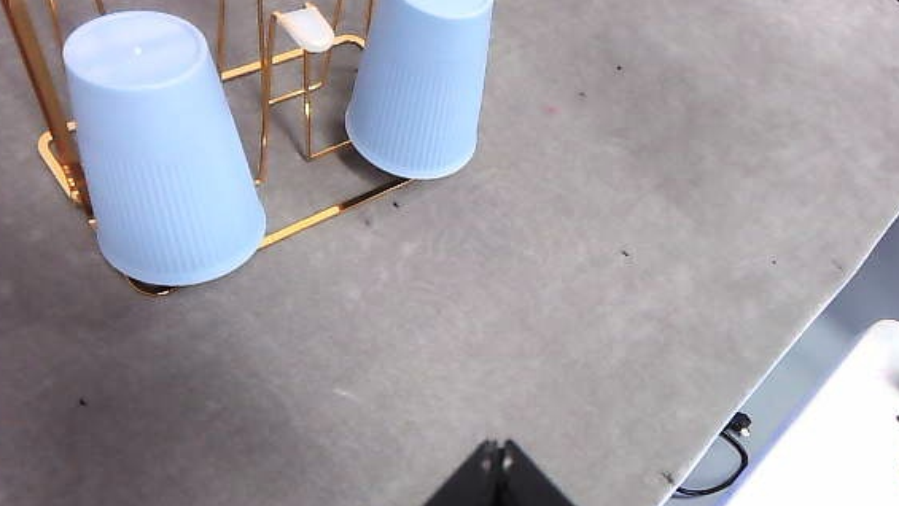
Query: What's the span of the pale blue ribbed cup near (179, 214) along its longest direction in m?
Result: 0.126 m
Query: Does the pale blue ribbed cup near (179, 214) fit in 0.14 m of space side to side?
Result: yes
